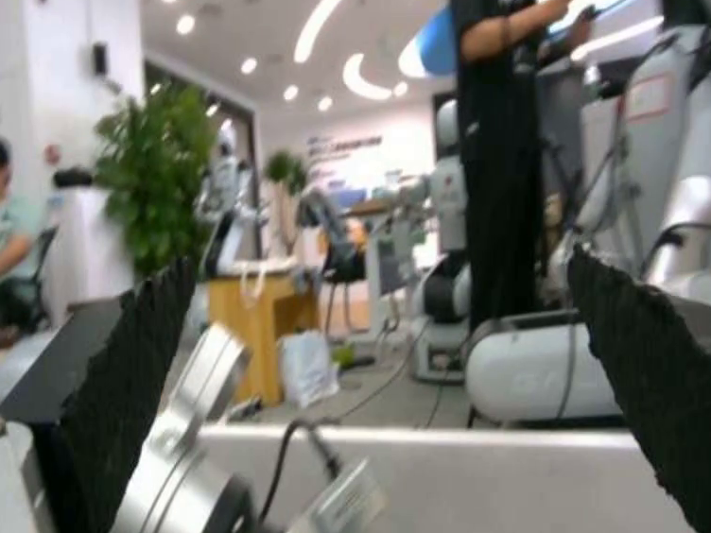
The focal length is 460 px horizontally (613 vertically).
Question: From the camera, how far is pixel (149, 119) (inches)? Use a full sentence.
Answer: From the viewpoint of this photo, pixel (149, 119) is 148.9 in away.

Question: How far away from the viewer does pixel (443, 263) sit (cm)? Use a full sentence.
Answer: In camera coordinates, pixel (443, 263) has a depth of 256.4 cm.

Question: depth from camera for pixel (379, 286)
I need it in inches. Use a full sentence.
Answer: Looking through the camera, pixel (379, 286) is about 120.7 in away.

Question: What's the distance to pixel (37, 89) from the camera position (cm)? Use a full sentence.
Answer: The distance between the lens and pixel (37, 89) is 333.5 cm.

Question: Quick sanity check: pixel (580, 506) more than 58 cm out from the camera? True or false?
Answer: false

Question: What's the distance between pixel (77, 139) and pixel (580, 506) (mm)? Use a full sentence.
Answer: From pixel (77, 139) to pixel (580, 506) it is 4054 mm.

